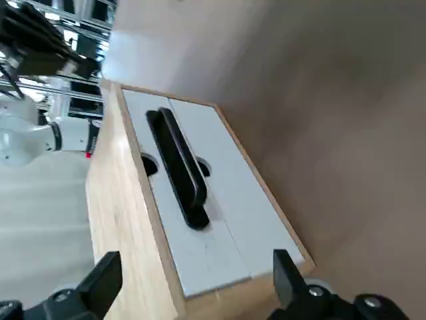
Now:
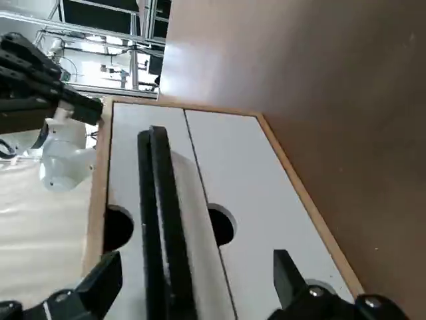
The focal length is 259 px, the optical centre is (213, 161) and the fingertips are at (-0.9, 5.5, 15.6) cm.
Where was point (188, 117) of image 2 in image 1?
[172, 103]
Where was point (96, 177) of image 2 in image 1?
[129, 136]
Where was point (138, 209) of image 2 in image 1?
[158, 156]
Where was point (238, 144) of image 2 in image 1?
[205, 123]
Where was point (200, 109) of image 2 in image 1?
[178, 98]
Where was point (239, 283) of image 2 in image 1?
[220, 195]
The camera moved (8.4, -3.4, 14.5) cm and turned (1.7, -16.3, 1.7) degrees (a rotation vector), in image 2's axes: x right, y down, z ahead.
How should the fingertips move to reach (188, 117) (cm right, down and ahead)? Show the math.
In image 1: (172, 103)
Lens distortion: small
With the camera's turn undone = (172, 103) rotated by (-1.7, 16.3, -1.7) degrees = (245, 111)
Parallax in x = 245 − 188 = 57 px
Pixels from centre = 245 − 213 = 32 px
Depth = (focal length × move right − pixels from centre × move ahead) / parallax = (259 × 8.4 − 32 × 14.5) / 57 = (2175.6 − 464) / 57 = 1711.6 / 57 = 30.0 cm
Right of the camera = (x − centre x) × depth / focal length = (188 − 213) × 30.0 / 259 = -2.9 cm
Down from the camera = (y − centre y) × depth / focal length = (117 − 161) × 30.0 / 259 = -5.1 cm
From the fingertips = (right, down, depth) − fingertips = (-2.9, -5.1, 30.0) − (-0.9, 5.5, 15.6) = (-2.0, -10.6, 14.4) cm
Between the fingers? no
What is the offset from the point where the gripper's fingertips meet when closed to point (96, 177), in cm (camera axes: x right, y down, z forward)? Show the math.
In image 1: (129, 136)
Lens distortion: small
With the camera's turn undone = (129, 136) rotated by (-1.7, 16.3, -1.7) degrees = (205, 146)
Parallax in x = 205 − 96 = 109 px
Pixels from centre = 205 − 213 = -8 px
Depth = (focal length × move right − pixels from centre × move ahead) / parallax = (259 × 8.4 − (-8) × 14.5) / 109 = (2175.6 − (-116)) / 109 = 2291.6 / 109 = 21.0 cm
Right of the camera = (x − centre x) × depth / focal length = (96 − 213) × 21.0 / 259 = -9.5 cm
Down from the camera = (y − centre y) × depth / focal length = (177 − 161) × 21.0 / 259 = 1.3 cm
From the fingertips = (right, down, depth) − fingertips = (-9.5, 1.3, 21.0) − (-0.9, 5.5, 15.6) = (-8.6, -4.2, 5.4) cm
Between the fingers? no
